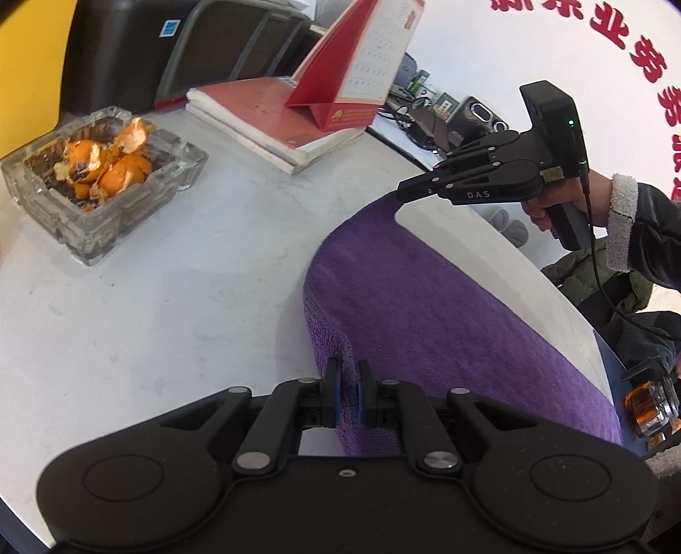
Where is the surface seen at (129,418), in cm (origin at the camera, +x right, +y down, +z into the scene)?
(-11.8, 7.0, 12.8)

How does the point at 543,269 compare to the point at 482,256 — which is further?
the point at 543,269

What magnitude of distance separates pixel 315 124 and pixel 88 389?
40.1 centimetres

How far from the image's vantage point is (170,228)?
214mm

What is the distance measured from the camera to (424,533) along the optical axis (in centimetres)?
3.9

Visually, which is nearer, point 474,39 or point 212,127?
point 212,127

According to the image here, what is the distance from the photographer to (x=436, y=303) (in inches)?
12.63

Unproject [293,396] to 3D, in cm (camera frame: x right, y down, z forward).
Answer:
(-1.7, 3.3, 9.0)

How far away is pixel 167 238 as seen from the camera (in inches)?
8.19

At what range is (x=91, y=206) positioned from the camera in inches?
6.30

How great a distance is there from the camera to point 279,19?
0.32 meters

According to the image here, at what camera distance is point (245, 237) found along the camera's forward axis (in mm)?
250

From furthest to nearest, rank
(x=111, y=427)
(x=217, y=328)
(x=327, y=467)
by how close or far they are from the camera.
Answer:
(x=217, y=328)
(x=111, y=427)
(x=327, y=467)

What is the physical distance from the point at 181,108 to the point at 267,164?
0.16m

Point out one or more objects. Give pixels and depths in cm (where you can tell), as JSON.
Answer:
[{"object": "towel", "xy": [425, 307], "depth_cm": 30.7}, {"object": "glass ashtray", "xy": [101, 179]}, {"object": "white marble-ish table", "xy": [191, 264], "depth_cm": 20.7}]

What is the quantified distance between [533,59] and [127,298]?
2.16m

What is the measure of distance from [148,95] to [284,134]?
175 millimetres

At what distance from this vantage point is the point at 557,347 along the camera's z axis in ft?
1.45
